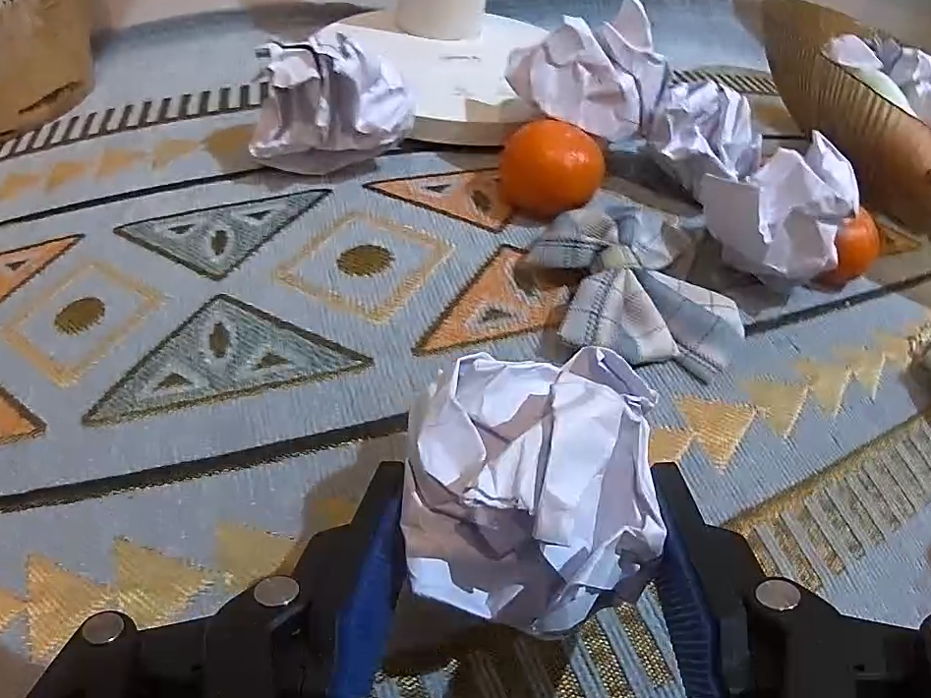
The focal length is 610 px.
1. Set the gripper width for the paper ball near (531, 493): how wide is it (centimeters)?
The paper ball near (531, 493): about 4.2 centimeters.
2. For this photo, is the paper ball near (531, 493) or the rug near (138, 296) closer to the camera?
The paper ball sits closer.
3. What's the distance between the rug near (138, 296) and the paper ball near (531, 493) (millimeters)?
About 150 millimeters, straight-line.
